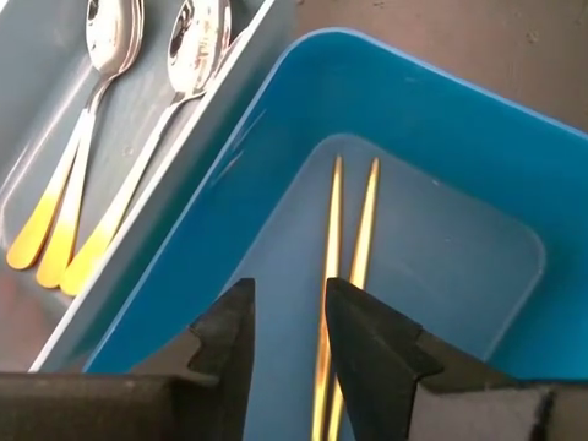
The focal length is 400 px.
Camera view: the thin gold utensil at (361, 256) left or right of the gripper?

Right

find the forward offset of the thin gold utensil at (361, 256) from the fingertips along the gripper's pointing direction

6.2 cm

